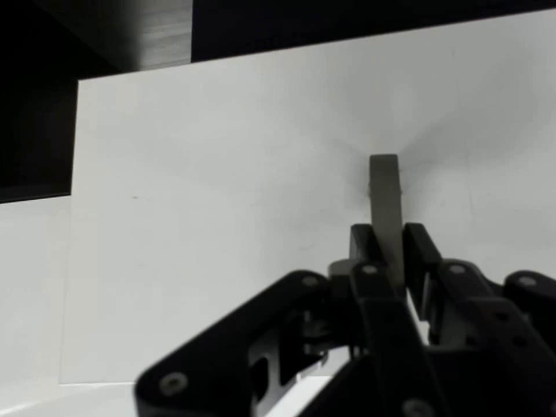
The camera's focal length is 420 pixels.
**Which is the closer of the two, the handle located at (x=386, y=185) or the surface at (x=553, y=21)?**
The handle located at (x=386, y=185) is the nearer one.

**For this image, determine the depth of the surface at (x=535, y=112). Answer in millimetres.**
It's roughly 204 millimetres from the lens.

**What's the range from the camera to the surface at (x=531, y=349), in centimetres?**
Looks like 8.3 centimetres.

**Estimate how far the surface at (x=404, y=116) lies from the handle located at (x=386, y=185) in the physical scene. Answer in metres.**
~0.059 metres

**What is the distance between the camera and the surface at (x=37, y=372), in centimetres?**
47.4 centimetres from the camera.

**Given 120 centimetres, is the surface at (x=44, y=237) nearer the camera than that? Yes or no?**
Yes.

